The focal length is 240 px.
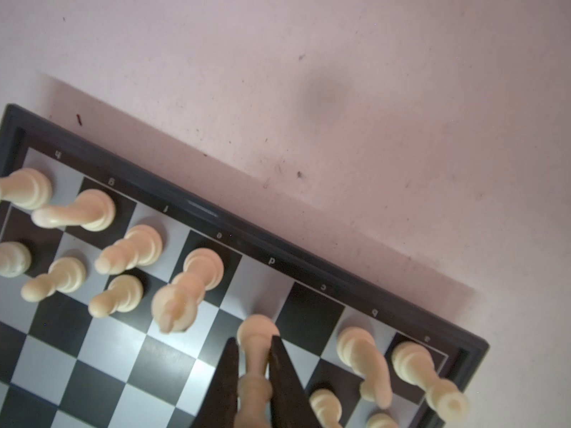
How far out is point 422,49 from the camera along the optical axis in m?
0.132

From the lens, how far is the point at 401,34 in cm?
13.0

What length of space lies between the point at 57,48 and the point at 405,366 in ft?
0.747

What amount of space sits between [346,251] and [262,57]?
0.350 feet

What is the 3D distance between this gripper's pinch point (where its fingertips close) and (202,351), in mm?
37

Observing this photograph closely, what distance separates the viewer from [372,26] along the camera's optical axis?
0.421 ft

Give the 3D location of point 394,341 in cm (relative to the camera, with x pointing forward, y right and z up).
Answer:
(12.6, 5.2, -5.8)

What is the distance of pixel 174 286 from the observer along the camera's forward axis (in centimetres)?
7.0

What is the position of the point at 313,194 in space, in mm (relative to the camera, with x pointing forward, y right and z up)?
(134, 14, 10)

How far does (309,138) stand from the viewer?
0.130 m

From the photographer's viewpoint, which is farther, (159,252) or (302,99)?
(302,99)

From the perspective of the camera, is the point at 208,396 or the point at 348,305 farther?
the point at 348,305

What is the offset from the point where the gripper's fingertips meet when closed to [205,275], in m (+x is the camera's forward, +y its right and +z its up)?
(0.003, -0.019, 0.026)

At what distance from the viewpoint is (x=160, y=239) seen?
0.340ft

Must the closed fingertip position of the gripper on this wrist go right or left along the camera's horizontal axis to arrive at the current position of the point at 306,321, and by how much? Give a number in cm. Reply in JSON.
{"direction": "right", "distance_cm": 2.4}

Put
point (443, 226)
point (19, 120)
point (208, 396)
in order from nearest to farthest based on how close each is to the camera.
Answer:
point (208, 396) → point (19, 120) → point (443, 226)

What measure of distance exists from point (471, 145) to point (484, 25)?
0.180 feet

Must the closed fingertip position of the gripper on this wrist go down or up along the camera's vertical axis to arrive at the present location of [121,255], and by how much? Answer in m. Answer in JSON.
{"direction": "up", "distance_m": 0.036}

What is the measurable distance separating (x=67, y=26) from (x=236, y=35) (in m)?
0.088

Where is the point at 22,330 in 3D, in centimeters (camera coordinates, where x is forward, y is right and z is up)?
(10.4, -13.3, -5.5)

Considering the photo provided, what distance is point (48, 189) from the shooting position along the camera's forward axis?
0.096 metres

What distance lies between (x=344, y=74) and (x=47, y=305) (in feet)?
0.610

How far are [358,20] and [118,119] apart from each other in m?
0.133

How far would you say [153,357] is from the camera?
4.42 inches

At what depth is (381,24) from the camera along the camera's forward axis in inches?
5.06

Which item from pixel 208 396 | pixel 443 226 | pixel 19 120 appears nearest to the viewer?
pixel 208 396

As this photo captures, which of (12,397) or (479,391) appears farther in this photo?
(479,391)
